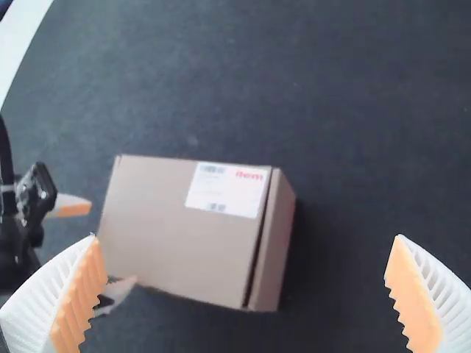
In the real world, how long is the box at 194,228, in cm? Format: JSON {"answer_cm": 19.5}
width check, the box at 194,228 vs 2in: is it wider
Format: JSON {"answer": true}
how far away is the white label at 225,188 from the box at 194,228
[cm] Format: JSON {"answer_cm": 4.5}
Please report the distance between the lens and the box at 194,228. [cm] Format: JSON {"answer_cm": 35.8}
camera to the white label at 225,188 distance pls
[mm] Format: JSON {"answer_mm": 360}
